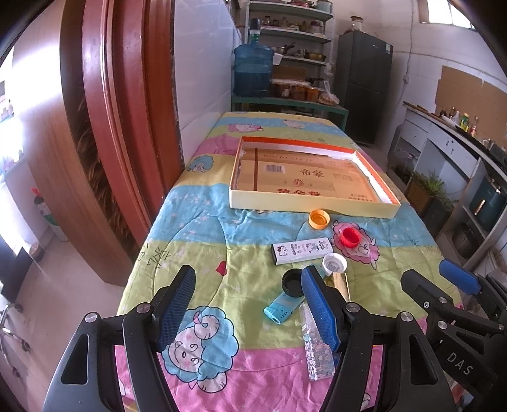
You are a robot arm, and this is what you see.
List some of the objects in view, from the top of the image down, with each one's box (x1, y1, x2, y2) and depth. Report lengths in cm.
- blue water jug: [234, 19, 274, 97]; 98.1 cm
- orange bottle cap: [309, 209, 330, 230]; 27.6 cm
- red bottle cap: [340, 227, 361, 248]; 25.1 cm
- white rectangular box: [271, 237, 333, 265]; 22.7 cm
- white bottle cap: [322, 253, 347, 276]; 21.5 cm
- black bottle cap: [282, 268, 304, 298]; 18.4 cm

